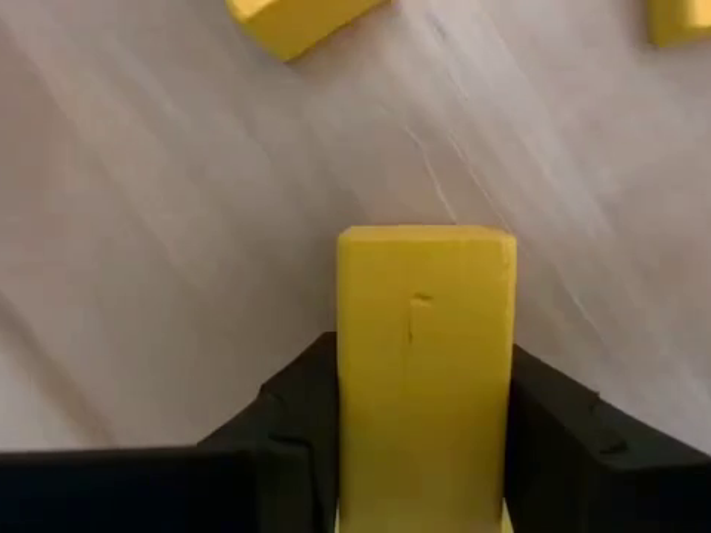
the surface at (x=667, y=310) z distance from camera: 11cm
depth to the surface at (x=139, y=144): 12cm
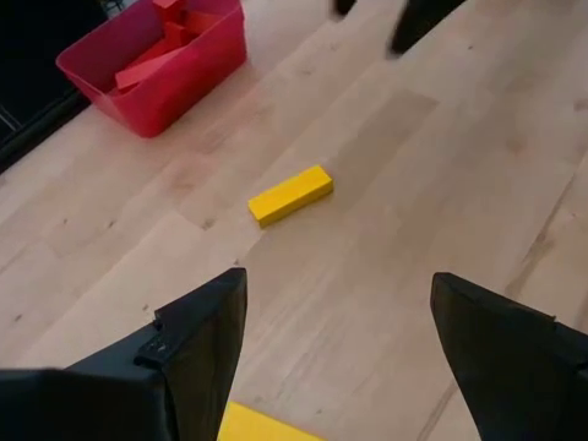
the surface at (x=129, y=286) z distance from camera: 35cm
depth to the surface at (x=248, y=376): 29cm
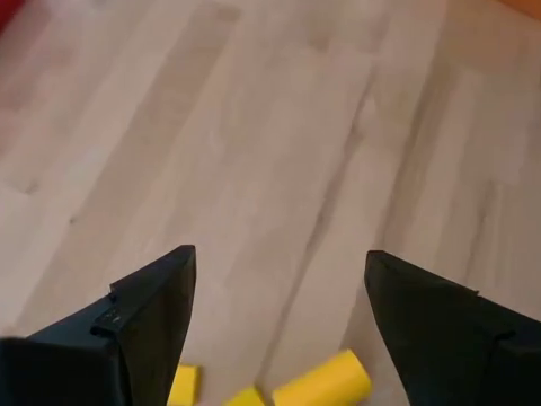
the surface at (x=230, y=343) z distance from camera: 26cm
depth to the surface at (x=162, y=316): 7cm
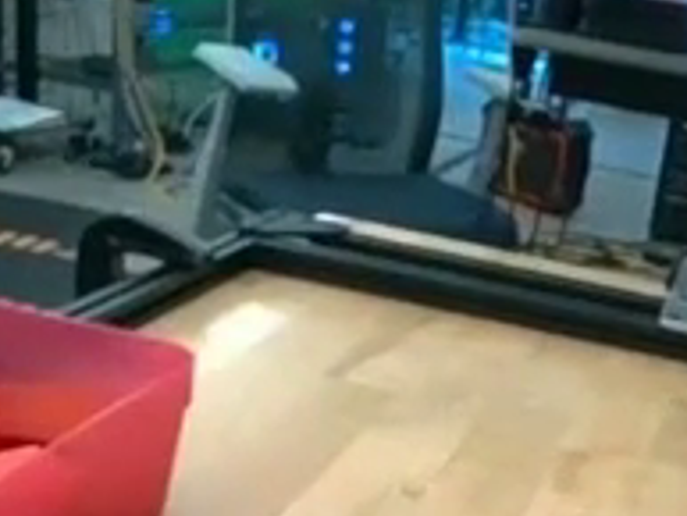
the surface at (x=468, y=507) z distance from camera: 51cm
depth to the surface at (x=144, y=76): 470cm
